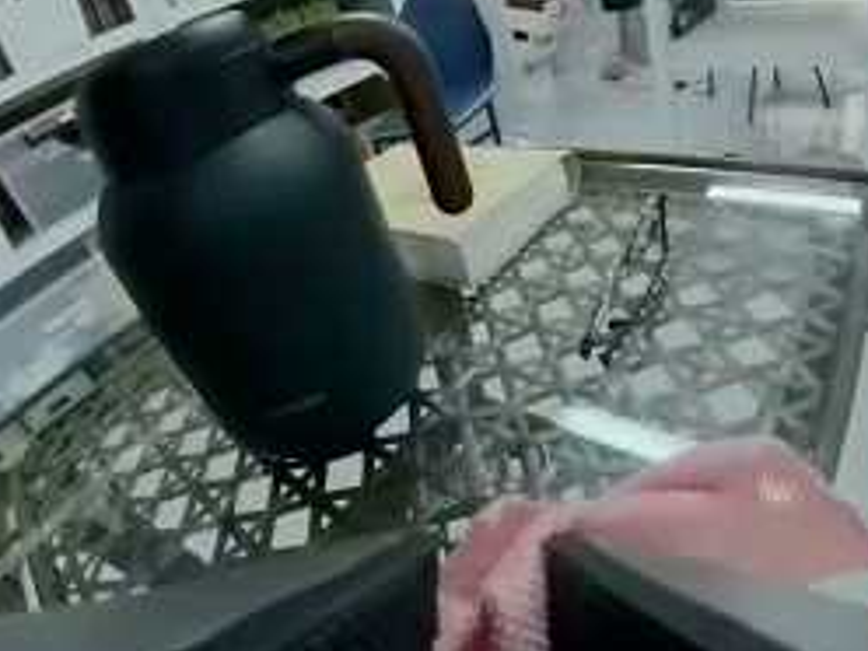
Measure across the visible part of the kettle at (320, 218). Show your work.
Real size ≈ 17.0 cm
Endpoints: (125, 284), (467, 170)
Size in pixels = √((467 − 125)² + (284 − 170)²) = 360 px
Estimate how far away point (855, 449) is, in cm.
20.9
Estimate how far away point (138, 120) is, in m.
0.181
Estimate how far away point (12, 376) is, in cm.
119.7
